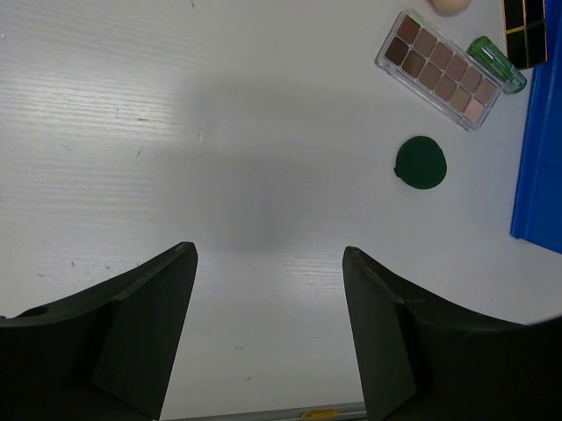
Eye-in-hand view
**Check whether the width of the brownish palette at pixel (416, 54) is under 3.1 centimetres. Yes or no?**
No.

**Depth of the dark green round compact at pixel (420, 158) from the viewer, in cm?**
Roughly 34 centimetres.

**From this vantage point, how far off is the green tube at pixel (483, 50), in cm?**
Roughly 31 centimetres.

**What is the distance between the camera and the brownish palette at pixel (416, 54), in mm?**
Roughly 309 millimetres.

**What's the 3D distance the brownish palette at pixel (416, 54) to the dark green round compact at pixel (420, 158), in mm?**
Roughly 95 millimetres.

